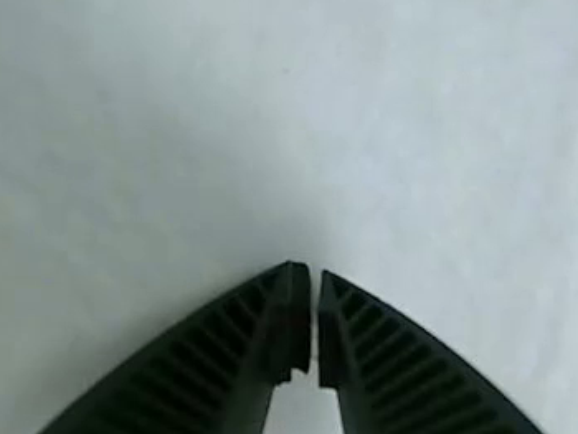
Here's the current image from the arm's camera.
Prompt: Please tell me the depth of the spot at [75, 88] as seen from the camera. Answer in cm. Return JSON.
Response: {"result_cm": 11.9}

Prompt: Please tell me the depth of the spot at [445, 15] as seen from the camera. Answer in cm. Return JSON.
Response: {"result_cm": 11.8}

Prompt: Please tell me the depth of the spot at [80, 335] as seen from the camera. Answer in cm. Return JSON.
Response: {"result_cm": 12.6}

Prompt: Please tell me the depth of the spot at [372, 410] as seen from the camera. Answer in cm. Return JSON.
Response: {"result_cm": 9.5}

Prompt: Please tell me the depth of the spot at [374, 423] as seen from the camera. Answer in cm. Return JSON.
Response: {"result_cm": 9.3}

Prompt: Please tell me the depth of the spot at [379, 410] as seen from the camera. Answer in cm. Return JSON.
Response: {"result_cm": 9.5}

